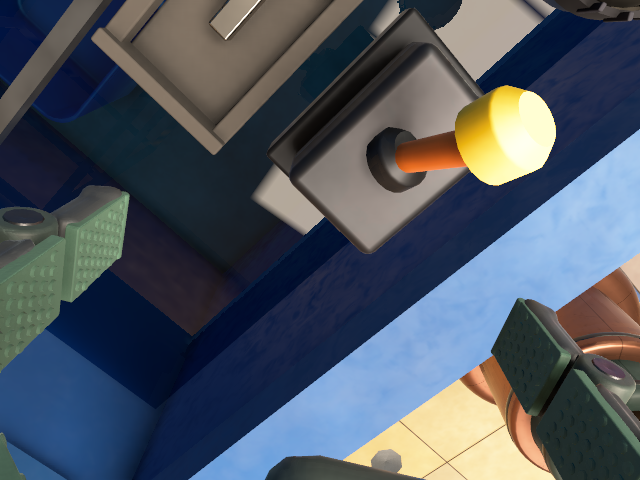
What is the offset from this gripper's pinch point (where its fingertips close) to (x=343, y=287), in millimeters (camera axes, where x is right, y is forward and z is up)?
(31, 483, -51)

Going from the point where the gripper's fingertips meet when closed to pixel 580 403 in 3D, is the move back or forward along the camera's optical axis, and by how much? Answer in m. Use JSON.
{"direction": "back", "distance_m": 0.042}

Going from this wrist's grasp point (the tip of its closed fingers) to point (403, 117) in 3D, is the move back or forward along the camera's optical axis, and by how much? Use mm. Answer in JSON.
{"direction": "forward", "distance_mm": 118}

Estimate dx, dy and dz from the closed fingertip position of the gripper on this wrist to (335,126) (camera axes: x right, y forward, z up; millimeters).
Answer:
(9, 128, 83)

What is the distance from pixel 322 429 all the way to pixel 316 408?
0.030 m

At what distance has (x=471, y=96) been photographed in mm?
286

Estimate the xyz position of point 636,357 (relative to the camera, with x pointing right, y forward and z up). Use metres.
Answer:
(0.639, 0.979, -0.237)

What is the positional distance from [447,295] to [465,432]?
1399 millimetres

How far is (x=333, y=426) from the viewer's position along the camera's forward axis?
1.735 ft

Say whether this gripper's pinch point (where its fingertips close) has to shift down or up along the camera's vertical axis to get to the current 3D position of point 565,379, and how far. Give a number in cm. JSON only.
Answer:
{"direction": "down", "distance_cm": 2.7}

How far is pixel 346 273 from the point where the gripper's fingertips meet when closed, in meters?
0.513

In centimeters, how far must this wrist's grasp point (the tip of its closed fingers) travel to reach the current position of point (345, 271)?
52.1

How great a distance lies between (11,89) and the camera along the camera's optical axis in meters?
0.408

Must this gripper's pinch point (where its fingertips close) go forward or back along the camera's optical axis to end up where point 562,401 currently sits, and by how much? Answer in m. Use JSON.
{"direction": "back", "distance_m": 0.035}

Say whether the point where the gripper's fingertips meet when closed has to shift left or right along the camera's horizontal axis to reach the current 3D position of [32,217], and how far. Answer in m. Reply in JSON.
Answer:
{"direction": "left", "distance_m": 0.075}

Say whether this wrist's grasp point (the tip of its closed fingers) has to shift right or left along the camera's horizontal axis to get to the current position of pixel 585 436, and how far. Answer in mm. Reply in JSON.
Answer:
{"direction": "right", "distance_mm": 68}

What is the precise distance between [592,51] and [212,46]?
483mm

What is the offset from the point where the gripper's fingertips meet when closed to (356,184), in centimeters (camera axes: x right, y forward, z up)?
(2.3, 13.5, 4.8)

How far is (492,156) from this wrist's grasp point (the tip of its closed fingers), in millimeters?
86

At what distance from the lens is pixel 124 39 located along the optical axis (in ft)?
1.196
